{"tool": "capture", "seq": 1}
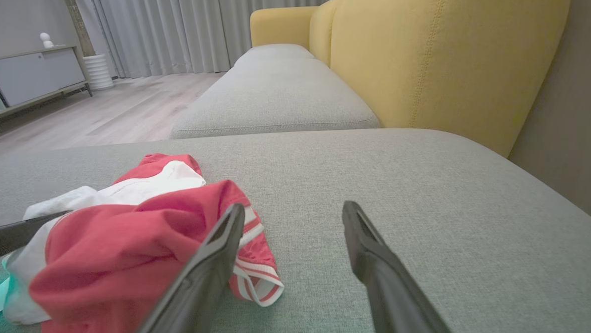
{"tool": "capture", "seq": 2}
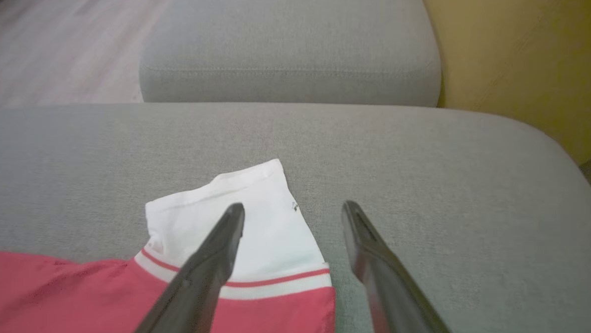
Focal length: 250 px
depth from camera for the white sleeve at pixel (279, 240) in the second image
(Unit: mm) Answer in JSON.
{"result_mm": 189}
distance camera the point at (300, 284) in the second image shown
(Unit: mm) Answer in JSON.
{"result_mm": 171}
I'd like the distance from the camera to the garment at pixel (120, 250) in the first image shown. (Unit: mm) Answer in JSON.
{"result_mm": 93}
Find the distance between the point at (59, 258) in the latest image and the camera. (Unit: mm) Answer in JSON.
{"result_mm": 198}
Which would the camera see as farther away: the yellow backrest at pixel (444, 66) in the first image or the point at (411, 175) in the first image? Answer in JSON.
{"result": "yellow backrest at pixel (444, 66) in the first image"}
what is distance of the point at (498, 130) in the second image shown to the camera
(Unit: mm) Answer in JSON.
{"result_mm": 279}
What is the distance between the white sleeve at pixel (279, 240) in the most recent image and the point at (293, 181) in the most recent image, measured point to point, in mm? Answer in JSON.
{"result_mm": 66}
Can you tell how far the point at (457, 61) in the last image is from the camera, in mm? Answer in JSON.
{"result_mm": 413}
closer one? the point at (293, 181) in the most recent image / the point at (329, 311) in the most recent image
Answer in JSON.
{"result": "point at (329, 311) in the most recent image"}
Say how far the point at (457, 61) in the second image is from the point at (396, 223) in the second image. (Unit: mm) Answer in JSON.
{"result_mm": 346}
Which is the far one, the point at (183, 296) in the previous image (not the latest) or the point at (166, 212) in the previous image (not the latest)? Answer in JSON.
{"result": "point at (166, 212) in the previous image (not the latest)"}
